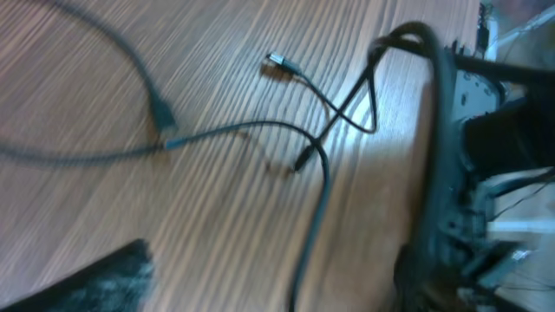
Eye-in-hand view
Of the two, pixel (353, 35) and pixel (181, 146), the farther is pixel (353, 35).
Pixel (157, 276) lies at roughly 19 centimeters from the camera.
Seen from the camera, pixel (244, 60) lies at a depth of 25 centimeters.
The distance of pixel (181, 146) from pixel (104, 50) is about 9 centimeters.
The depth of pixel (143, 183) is 20 centimeters.
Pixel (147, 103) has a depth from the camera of 21 centimeters.
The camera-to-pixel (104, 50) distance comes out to 21 centimeters.
